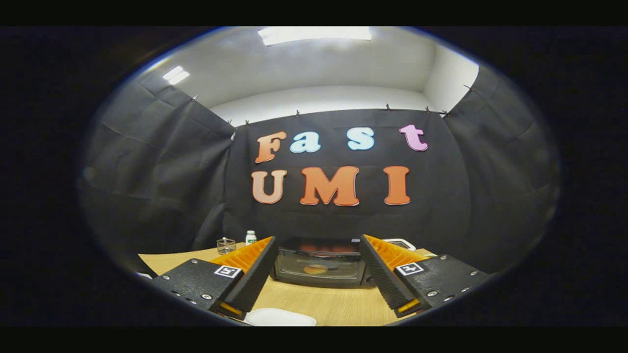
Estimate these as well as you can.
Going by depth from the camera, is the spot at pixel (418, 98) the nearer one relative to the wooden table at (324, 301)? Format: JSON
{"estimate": false}
